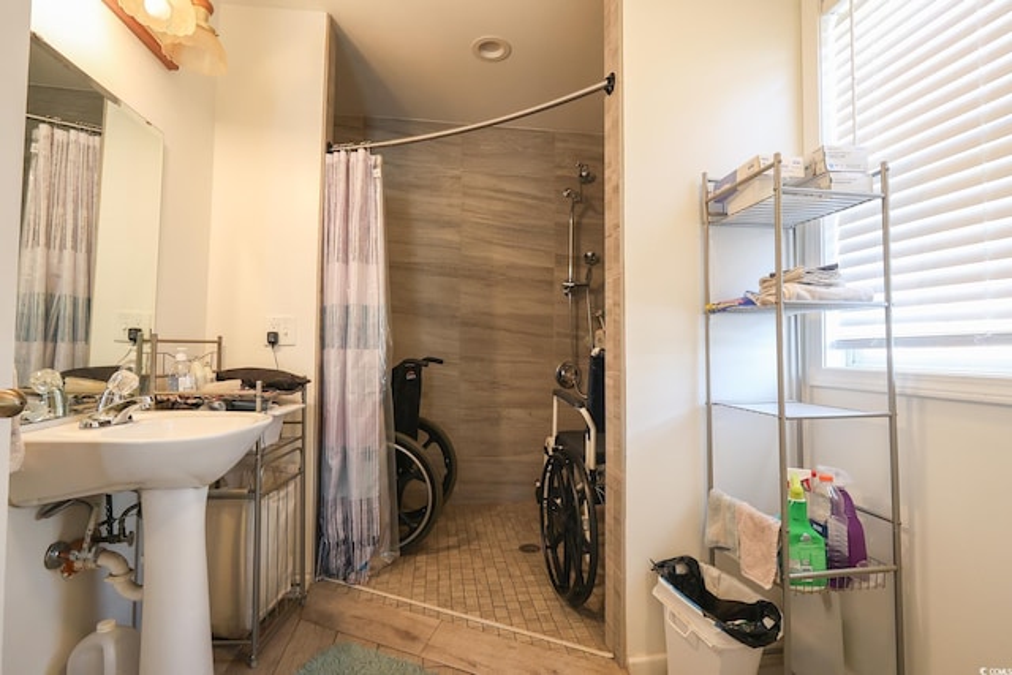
What is the distance between the toiletry bottle seen at (851, 519) and the sink drain pipe seen at (95, 560), measured point to point in metres?
=> 1.79
need distance the point at (2, 204) to the hand towel on rack seen at (758, 544)
In metres, please.
=> 1.54
What distance separates the point at (280, 214) from the camera in metres?
=> 1.89
